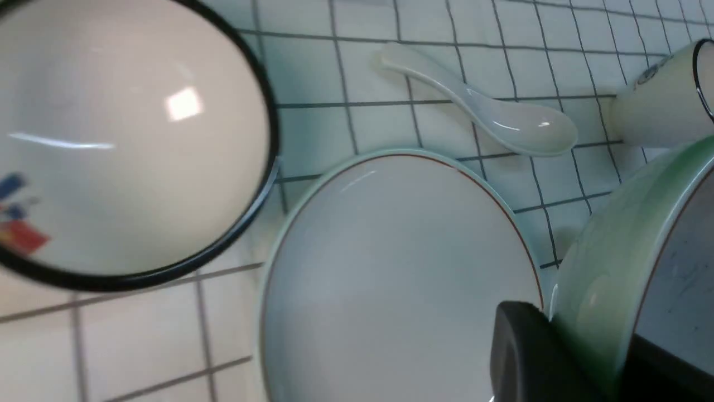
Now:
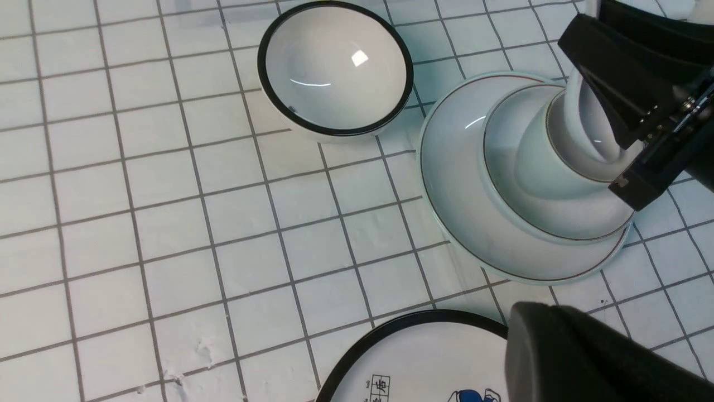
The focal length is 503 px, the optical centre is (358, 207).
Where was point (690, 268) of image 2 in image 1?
out of view
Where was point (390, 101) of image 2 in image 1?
[227, 206]
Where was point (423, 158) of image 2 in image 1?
[272, 300]
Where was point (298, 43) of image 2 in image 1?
[42, 46]
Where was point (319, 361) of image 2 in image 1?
out of view
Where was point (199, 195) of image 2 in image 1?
out of view
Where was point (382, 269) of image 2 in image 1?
out of view
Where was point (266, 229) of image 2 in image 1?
out of view
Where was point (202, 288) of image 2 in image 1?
out of view
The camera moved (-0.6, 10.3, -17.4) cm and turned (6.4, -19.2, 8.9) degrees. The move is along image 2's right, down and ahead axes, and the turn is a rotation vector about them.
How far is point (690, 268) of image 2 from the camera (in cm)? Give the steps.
Same point in image 1: out of view, so can't triangulate
Estimated depth ≈ 41.9 cm
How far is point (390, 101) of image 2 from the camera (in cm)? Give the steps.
Same point in image 1: (227, 206)
Lens distortion: small
With the camera's turn undone = (227, 206) rotated by (-6.4, 19.2, -8.9) degrees = (403, 269)
Shift in y = 269 − 101 = 168 px
Pixels from centre = 269 − 207 = 62 px
Depth = (focal length × move down − pixels from centre × move ahead) / shift = (503 × 10.3 − 62 × (-17.4)) / 168 = (5180.9 − (-1078.8)) / 168 = 6259.7 / 168 = 37.3 cm
